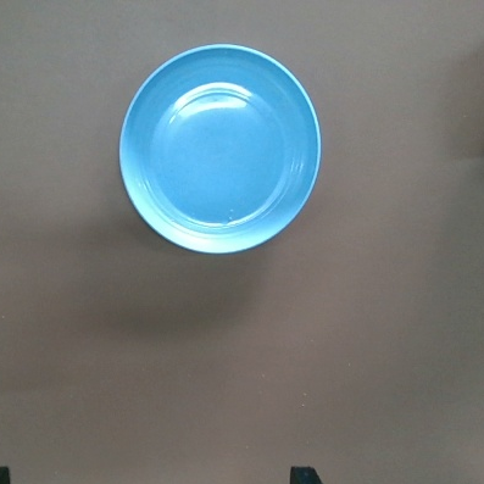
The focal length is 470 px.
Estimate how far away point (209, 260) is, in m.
0.527
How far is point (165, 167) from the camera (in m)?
0.483
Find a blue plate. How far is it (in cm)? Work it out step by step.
Pixel: (222, 145)
Edge pixels: (220, 45), (220, 252)
Apparent span = 252 − 45 = 207 px
Actual span ≈ 19.7 cm
Distance = focal length × actual span / apparent span = 470 × 19.7 / 207 = 44.7 cm
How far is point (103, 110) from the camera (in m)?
0.467
